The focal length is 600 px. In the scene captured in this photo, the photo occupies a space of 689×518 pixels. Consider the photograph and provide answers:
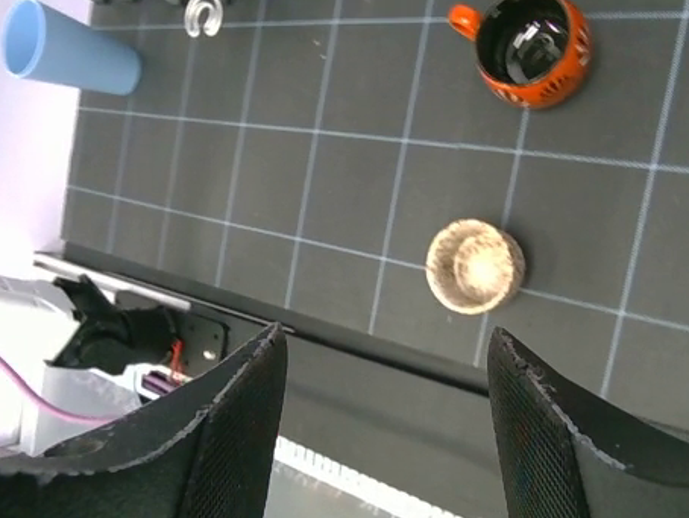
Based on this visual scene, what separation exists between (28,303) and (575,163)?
1.551 ft

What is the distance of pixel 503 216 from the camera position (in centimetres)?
47.8

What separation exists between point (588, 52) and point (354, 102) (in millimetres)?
229

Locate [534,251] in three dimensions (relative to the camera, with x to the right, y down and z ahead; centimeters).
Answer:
(15.2, -0.6, 46.1)

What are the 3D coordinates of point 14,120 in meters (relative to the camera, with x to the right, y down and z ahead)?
(-0.440, -0.185, 0.833)

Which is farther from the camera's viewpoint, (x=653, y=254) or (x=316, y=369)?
(x=316, y=369)

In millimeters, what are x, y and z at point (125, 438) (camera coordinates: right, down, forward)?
(-29, 24, 83)

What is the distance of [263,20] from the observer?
645mm

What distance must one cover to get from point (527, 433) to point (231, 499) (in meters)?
0.051

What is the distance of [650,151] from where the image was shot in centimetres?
41.2

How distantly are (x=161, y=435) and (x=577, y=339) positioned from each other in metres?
0.412

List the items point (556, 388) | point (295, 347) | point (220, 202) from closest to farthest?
point (556, 388) < point (295, 347) < point (220, 202)

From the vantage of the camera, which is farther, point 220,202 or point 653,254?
point 220,202

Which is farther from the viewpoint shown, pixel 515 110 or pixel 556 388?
pixel 515 110

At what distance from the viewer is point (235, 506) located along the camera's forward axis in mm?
100

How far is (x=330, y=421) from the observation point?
0.572 meters

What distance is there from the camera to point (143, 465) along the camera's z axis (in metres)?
0.068

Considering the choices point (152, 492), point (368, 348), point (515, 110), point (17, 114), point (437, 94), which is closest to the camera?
point (152, 492)

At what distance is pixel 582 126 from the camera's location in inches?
17.39

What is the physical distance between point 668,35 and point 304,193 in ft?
1.146

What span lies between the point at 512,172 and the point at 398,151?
0.369ft

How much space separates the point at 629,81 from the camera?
1.385 feet

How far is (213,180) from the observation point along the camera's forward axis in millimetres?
684
